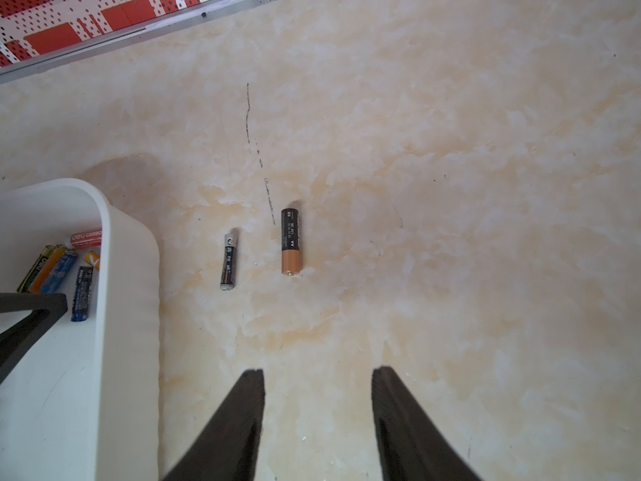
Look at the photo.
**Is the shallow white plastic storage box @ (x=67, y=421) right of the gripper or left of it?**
Left

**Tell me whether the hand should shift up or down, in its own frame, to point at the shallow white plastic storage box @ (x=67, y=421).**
Down

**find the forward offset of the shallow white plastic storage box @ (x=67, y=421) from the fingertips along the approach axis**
Around 2.5 in

